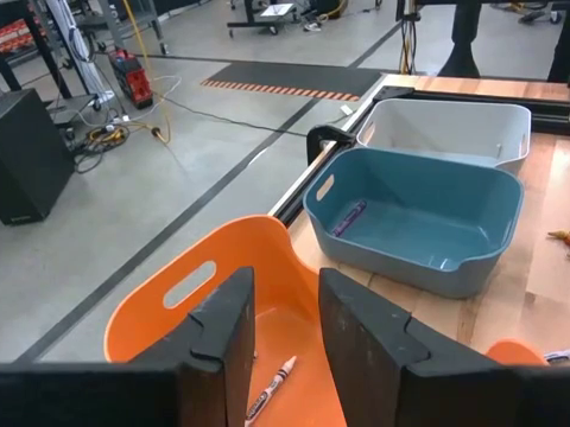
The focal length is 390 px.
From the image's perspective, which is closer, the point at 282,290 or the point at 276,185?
the point at 282,290

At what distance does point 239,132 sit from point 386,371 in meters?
2.601

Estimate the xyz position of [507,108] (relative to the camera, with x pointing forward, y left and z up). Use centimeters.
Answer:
(52.6, -28.9, 13.7)

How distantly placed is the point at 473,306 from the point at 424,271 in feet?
0.216

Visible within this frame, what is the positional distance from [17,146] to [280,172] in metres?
1.427

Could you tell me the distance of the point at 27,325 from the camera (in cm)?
152.1

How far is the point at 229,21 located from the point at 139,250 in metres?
3.786

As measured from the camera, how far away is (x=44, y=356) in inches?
55.01

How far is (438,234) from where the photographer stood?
0.476 meters

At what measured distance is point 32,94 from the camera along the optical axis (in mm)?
2128

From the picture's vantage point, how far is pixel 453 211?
483 millimetres

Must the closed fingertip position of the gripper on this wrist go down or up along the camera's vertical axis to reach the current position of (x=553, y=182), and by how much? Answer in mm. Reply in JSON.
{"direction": "up", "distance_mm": 61}

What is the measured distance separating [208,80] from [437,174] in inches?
128.80

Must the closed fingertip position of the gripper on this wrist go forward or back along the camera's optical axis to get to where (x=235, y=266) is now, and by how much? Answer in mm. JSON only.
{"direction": "forward", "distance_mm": 265}

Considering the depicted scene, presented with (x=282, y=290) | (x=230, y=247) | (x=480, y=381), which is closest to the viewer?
(x=480, y=381)

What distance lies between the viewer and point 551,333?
0.369 meters

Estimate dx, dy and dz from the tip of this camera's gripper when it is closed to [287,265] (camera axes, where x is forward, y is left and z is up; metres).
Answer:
(0.268, -0.001, -0.031)

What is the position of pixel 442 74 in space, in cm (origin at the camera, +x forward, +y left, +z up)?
(271.4, -106.4, 95.0)

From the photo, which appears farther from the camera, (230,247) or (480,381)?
(230,247)

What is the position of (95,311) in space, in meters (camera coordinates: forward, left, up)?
(1.540, 0.794, -0.411)

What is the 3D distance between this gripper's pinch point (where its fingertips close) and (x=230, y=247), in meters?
0.261

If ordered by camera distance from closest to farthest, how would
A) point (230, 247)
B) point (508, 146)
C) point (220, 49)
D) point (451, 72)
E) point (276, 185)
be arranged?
1. point (230, 247)
2. point (508, 146)
3. point (276, 185)
4. point (451, 72)
5. point (220, 49)

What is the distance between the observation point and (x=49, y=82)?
3593 mm

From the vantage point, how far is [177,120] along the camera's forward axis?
287.1cm

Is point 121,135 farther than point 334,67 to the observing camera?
No

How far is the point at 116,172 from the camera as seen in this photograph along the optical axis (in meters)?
2.401
